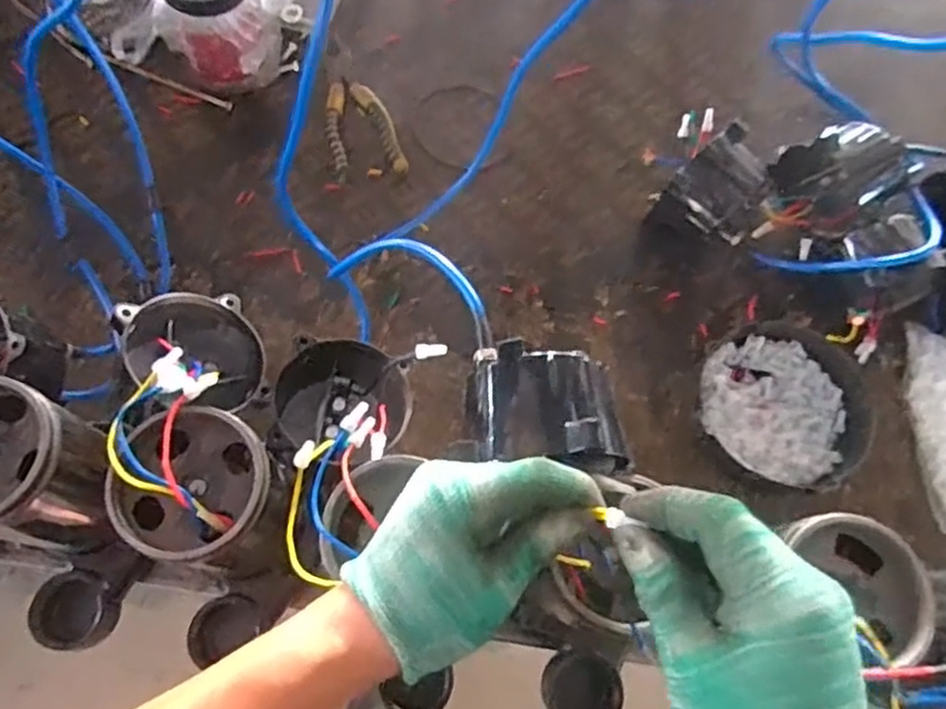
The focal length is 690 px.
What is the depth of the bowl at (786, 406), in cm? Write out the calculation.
Edges: (698, 408), (871, 409)
Actual size across the line of sight ≈ 15.0 cm
Apparent size = √((871 - 698)² + (409 - 408)²) = 173 px
Depth = focal length · actual size / apparent size = 690 · 15.0 / 173 = 59.8 cm
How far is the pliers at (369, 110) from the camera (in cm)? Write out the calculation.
Edges: (332, 37), (401, 180)
Actual size across the line of sight ≈ 16.3 cm
Apparent size = √((401 - 332)² + (180 - 37)²) = 159 px
Depth = focal length · actual size / apparent size = 690 · 16.3 / 159 = 70.7 cm
